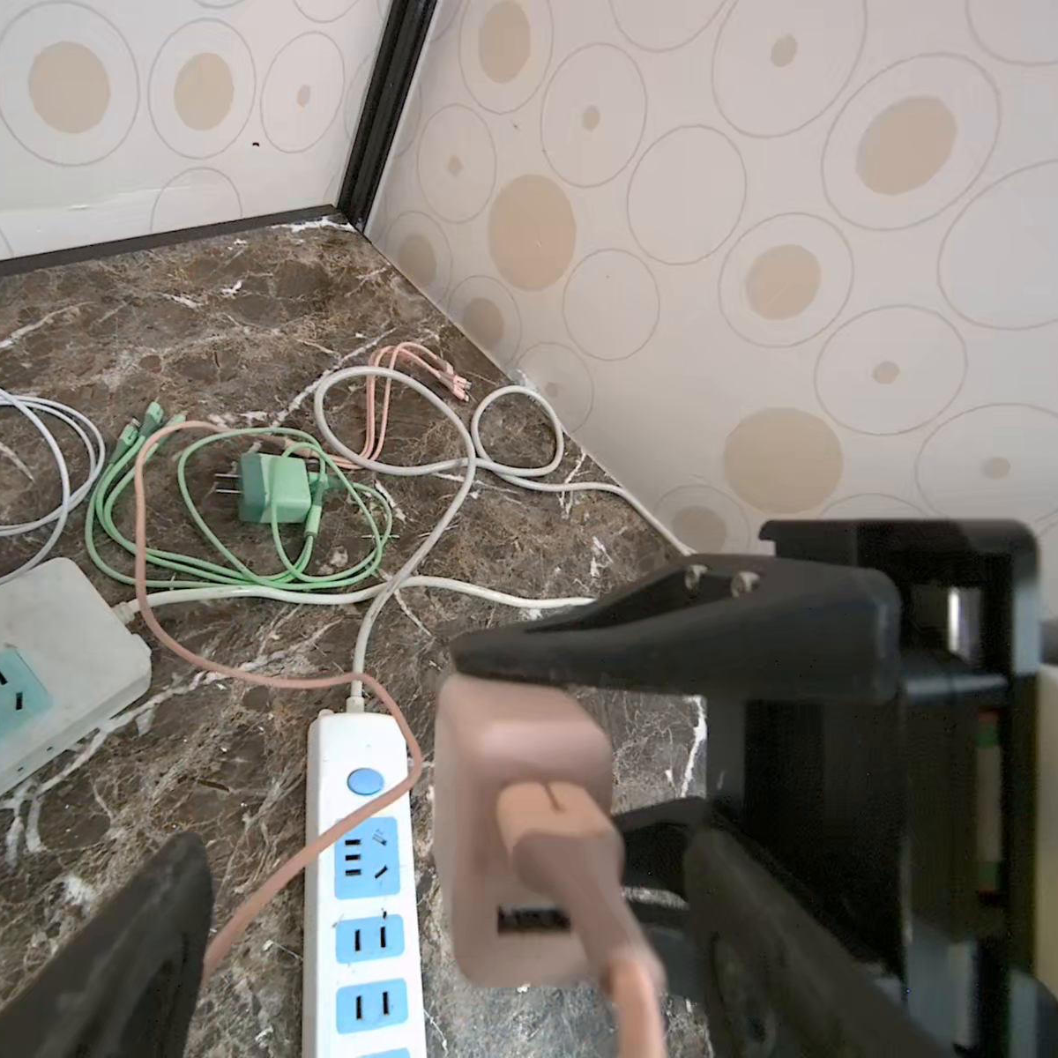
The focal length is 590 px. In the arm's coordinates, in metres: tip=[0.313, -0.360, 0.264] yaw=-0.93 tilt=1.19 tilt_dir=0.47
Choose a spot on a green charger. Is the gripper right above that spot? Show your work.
Green charger: pixel (274, 490)
Spot straight below the gripper: (225, 993)
Gap right in the image ≈ -0.030 m (measured in the arm's xy plane; from this camera angle, the point appears right of the landing spot)
Gap up in the image ≈ 0.252 m
Image right, in the arm's axes = (cos(yaw), sin(yaw)) = (cos(-0.93), sin(-0.93)) = (0.598, -0.802)
Image up, in the arm's axes = (-sin(yaw), cos(yaw)) = (0.802, 0.598)
Move = gap right × image right + gap up × image up = -0.030 × (0.598, -0.802) + 0.252 × (0.802, 0.598) = (0.184, 0.175) m
New position = tip + move = (0.313, -0.360) + (0.184, 0.175) = (0.497, -0.185) m
Length of the move = √(0.184² + 0.175²) = 0.254 m
Lined up (within 0.02 m)? 0.254 ≥ 0.02, so no
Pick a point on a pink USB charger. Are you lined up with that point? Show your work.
Pink USB charger: pixel (490, 761)
Spot straight below the gripper: (225, 993)
Gap right in the image ≈ 0.004 m
Gap up in the image ≈ 0.013 m
Image right, in the arm's axes = (cos(yaw), sin(yaw)) = (cos(-0.93), sin(-0.93)) = (0.598, -0.802)
Image up, in the arm's axes = (-sin(yaw), cos(yaw)) = (0.802, 0.598)
Move = gap right × image right + gap up × image up = 0.004 × (0.598, -0.802) + 0.013 × (0.802, 0.598) = (0.013, 0.005) m
New position = tip + move = (0.313, -0.360) + (0.013, 0.005) = (0.326, -0.355) m
Length of the move = √(0.013² + 0.005²) = 0.014 m
Lined up (within 0.02 m)? 0.014 < 0.02, so yes
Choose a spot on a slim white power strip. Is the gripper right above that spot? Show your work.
Slim white power strip: pixel (362, 902)
Spot straight below the gripper: (225, 993)
Gap right in the image ≈ 0.053 m
Gap up in the image ≈ 0.032 m
Image right, in the arm's axes = (cos(yaw), sin(yaw)) = (cos(-0.93), sin(-0.93)) = (0.598, -0.802)
Image up, in the arm's axes = (-sin(yaw), cos(yaw)) = (0.802, 0.598)
Move = gap right × image right + gap up × image up = 0.053 × (0.598, -0.802) + 0.032 × (0.802, 0.598) = (0.057, -0.023) m
New position = tip + move = (0.313, -0.360) + (0.057, -0.023) = (0.370, -0.383) m
Length of the move = √(0.057² + (-0.023)²) = 0.061 m
Lined up (within 0.02 m)? 0.061 ≥ 0.02, so no
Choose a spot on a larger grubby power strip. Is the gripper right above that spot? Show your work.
Larger grubby power strip: pixel (49, 642)
Spot straight below the gripper: (225, 993)
Gap right in the image ≈ -0.117 m
Gap up in the image ≈ 0.127 m
Image right, in the arm's axes = (cos(yaw), sin(yaw)) = (cos(-0.93), sin(-0.93)) = (0.598, -0.802)
Image up, in the arm's axes = (-sin(yaw), cos(yaw)) = (0.802, 0.598)
Move = gap right × image right + gap up × image up = -0.117 × (0.598, -0.802) + 0.127 × (0.802, 0.598) = (0.032, 0.170) m
New position = tip + move = (0.313, -0.360) + (0.032, 0.170) = (0.345, -0.190) m
Length of the move = √(0.032² + 0.170²) = 0.173 m
Lined up (within 0.02 m)? 0.173 ≥ 0.02, so no
